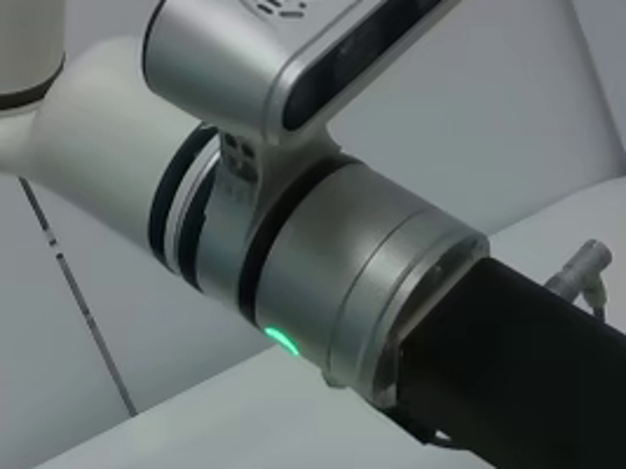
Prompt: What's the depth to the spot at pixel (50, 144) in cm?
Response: Roughly 41.1 cm

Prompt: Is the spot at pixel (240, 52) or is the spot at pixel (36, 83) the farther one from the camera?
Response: The spot at pixel (36, 83)

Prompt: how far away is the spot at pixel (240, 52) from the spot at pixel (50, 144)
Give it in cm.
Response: Roughly 12.1 cm

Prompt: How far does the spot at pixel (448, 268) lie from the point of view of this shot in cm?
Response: Roughly 35.9 cm

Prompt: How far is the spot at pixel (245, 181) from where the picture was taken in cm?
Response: Roughly 36.8 cm

